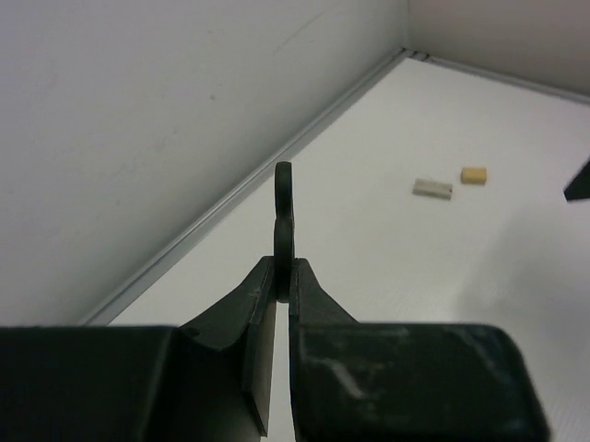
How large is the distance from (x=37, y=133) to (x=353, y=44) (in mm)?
573

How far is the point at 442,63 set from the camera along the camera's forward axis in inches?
29.34

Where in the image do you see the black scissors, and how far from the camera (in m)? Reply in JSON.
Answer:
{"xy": [284, 198], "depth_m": 0.143}

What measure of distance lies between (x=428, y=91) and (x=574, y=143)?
0.830 ft

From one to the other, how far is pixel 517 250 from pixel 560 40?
0.449m

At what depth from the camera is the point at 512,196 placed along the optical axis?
50.0cm

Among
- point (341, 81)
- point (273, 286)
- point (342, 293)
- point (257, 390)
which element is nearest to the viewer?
point (257, 390)

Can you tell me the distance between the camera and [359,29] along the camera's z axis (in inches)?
27.80

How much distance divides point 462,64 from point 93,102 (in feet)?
2.230

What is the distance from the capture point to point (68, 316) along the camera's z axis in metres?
0.533

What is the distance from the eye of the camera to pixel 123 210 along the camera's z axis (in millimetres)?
519

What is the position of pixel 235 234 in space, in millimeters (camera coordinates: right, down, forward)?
(-94, 13, 549)

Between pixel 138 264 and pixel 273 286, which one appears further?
pixel 138 264

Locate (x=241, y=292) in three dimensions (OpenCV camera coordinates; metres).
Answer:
(-0.016, 0.019, 0.104)

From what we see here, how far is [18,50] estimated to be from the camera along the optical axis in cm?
35.7

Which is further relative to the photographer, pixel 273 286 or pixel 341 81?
pixel 341 81

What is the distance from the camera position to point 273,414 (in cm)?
39.0

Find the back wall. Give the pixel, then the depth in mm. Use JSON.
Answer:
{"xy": [138, 110], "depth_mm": 471}

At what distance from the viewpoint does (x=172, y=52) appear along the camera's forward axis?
46.7 centimetres
